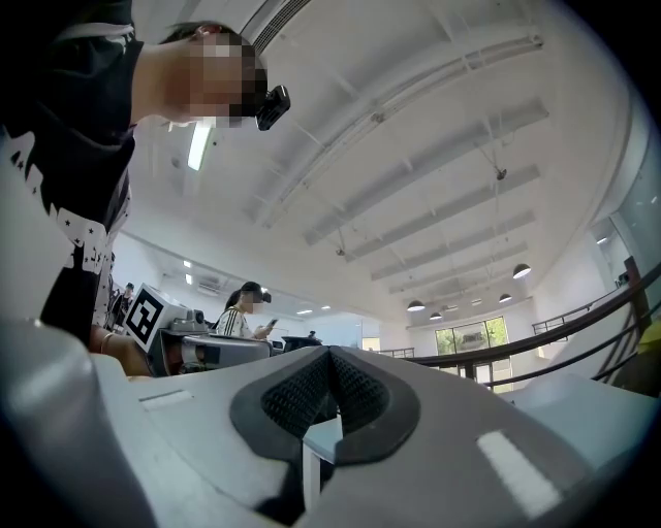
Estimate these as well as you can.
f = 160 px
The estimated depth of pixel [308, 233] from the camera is three hundred eighty-eight centimetres.
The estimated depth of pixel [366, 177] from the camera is two hundred fifty-four centimetres.
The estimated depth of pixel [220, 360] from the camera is thirteen centimetres.
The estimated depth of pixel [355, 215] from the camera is three hundred thirteen centimetres.
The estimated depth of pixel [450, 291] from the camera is five hundred fifty-seven centimetres.
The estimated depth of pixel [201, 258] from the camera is two hundred seventy-three centimetres.
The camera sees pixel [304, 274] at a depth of four hundred centimetres.
